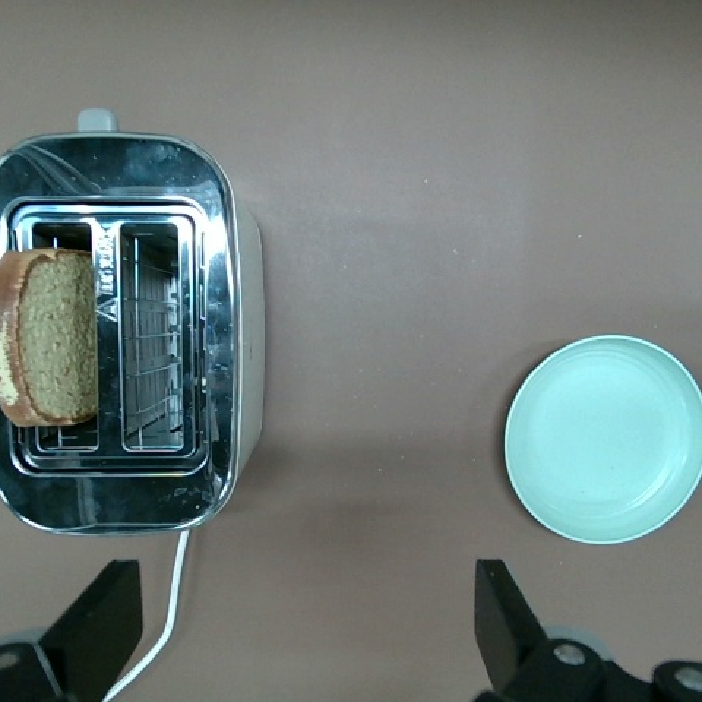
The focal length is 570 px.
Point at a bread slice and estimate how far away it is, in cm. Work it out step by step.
Location: (40, 288)
Edges: (37, 249), (45, 424)
Apparent span = √((45 − 37)² + (424 − 249)²) = 175 px
True span ≈ 9.9 cm
Depth = focal length × true span / apparent span = 570 × 9.9 / 175 = 32.2 cm
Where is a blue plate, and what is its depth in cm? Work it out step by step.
Location: (606, 449)
Edges: (606, 337), (606, 543)
Apparent span = 543 − 337 = 206 px
True span ≈ 19.9 cm
Depth = focal length × true span / apparent span = 570 × 19.9 / 206 = 55.1 cm
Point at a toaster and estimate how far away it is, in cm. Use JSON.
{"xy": [144, 201], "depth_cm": 33.7}
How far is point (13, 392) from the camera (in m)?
0.301
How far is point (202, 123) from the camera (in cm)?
51.5
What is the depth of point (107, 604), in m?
0.129
